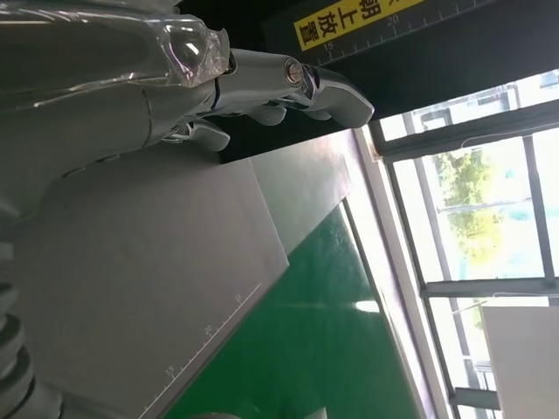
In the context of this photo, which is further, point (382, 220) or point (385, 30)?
point (382, 220)

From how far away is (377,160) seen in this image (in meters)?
2.480

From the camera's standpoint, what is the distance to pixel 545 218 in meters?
2.165

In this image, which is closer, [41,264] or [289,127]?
[41,264]

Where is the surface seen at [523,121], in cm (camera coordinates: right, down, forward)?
(130.1, -46.8, 200.6)

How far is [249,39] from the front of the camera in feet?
1.003

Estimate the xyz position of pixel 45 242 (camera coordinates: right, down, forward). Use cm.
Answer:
(-13.1, 1.8, 20.8)

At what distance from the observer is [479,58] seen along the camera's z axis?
0.241m

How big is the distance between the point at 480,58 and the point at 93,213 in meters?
0.266

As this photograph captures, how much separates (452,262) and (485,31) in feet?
8.558

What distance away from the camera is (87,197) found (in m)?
0.236

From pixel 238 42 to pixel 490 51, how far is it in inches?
7.32

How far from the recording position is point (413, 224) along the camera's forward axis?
260.2cm

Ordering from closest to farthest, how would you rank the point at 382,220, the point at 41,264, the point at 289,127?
the point at 41,264 → the point at 289,127 → the point at 382,220

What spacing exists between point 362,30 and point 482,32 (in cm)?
7.6

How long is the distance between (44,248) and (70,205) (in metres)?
0.031

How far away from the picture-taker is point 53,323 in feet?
0.667

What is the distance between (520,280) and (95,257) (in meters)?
2.720

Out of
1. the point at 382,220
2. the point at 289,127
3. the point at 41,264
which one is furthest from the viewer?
the point at 382,220

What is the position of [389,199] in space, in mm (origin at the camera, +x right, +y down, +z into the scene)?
(725, -66, 2501)

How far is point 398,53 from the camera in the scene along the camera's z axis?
10.25 inches

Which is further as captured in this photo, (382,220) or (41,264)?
(382,220)

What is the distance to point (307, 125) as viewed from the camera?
314 millimetres
